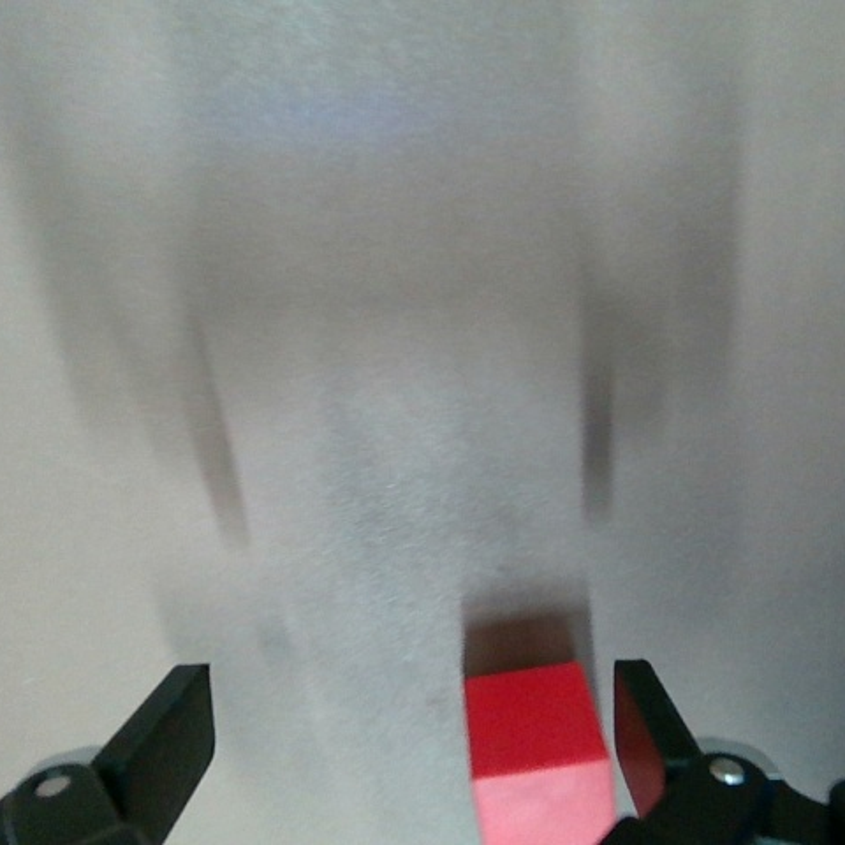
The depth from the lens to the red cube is 17 centimeters.
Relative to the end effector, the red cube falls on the right.
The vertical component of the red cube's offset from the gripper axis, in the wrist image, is 2 centimeters down.
